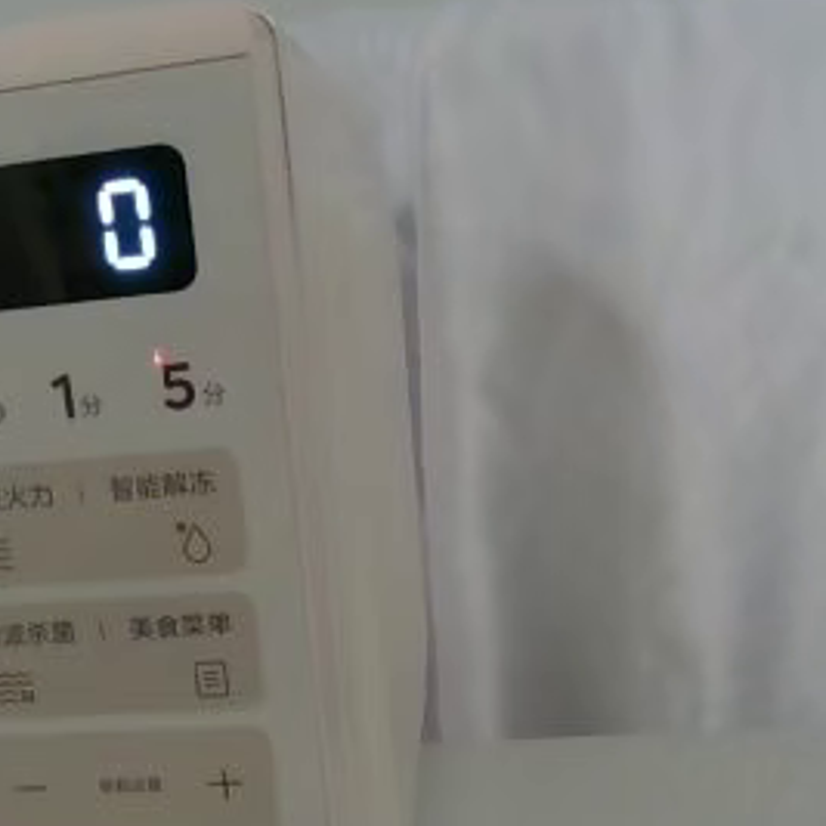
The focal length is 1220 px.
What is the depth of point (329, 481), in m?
0.224
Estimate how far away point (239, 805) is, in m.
0.233
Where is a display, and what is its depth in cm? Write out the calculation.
Location: (81, 227)
Opposite edges: (35, 162), (51, 304)
Size in the image = sqrt((51 - 35)**2 + (304 - 162)**2) = 143 px
Physical size ~ 2.3 cm
Distance from the camera = focal length * physical size / size in the image = 1220 * 2.3 / 143 = 19.6 cm
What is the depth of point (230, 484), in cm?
21.5
